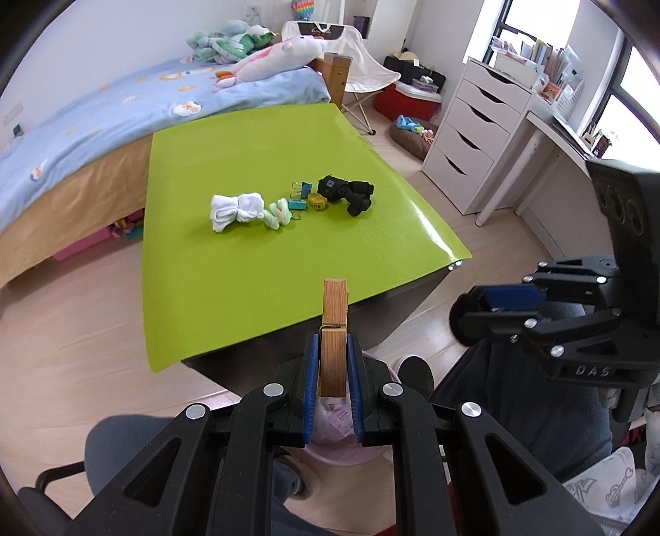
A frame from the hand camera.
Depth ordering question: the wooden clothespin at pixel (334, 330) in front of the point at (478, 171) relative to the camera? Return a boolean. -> true
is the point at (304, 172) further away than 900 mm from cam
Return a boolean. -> false
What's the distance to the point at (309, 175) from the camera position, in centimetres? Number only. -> 40.0
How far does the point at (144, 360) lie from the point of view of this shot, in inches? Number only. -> 20.6
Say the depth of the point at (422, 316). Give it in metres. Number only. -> 0.737
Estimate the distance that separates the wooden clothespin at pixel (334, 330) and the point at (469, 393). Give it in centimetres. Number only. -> 30.1
